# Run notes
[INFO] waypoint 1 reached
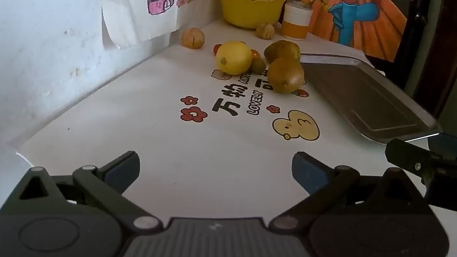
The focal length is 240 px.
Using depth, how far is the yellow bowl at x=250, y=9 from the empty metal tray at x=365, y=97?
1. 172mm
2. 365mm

2

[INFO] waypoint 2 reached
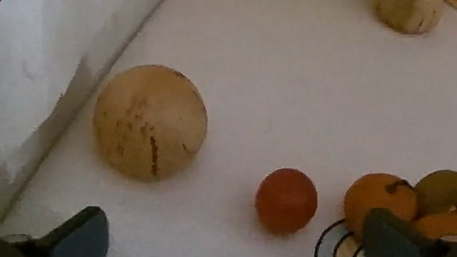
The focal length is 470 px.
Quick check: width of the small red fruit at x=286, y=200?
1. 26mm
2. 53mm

1

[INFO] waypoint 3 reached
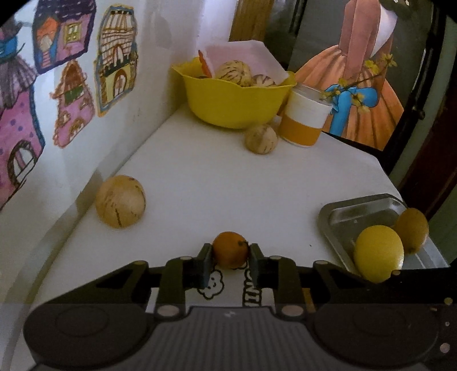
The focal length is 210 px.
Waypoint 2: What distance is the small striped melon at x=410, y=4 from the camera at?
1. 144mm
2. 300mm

2

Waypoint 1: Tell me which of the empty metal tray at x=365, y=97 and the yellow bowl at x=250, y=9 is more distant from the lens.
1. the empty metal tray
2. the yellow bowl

2

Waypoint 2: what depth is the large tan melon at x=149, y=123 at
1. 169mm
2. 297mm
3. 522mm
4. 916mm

1

